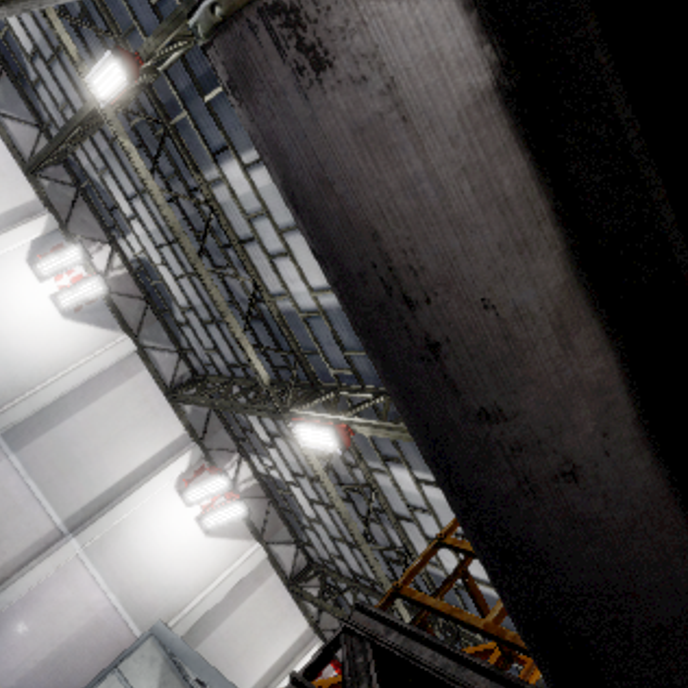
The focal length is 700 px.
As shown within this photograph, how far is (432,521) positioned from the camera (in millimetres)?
16522

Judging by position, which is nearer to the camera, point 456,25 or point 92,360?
point 456,25

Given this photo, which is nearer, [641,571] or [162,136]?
[641,571]

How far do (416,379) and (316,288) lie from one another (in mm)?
13387

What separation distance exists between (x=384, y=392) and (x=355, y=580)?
10.6m

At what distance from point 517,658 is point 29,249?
731 inches

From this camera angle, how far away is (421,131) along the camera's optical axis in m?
0.80

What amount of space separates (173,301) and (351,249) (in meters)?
20.9

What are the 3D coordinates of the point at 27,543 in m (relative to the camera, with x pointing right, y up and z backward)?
(-8.02, -4.98, -21.10)

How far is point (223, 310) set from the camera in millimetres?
15536

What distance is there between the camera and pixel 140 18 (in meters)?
13.4

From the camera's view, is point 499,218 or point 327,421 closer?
point 499,218

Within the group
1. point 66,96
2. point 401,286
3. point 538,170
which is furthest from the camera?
point 66,96

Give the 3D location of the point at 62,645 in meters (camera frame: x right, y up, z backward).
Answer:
(-7.17, -7.76, -21.63)

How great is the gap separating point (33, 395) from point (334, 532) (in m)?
9.14

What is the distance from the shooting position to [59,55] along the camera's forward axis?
17325mm

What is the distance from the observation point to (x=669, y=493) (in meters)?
0.97

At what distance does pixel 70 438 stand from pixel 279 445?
5652mm

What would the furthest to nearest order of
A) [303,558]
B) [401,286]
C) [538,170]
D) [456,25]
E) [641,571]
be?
[303,558] → [641,571] → [401,286] → [538,170] → [456,25]

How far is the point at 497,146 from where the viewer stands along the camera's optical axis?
0.81 metres

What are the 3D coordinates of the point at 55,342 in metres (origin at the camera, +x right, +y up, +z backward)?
(-7.75, 0.23, -21.22)

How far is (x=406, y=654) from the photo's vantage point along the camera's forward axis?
4662 millimetres

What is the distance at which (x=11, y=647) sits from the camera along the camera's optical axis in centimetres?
2104
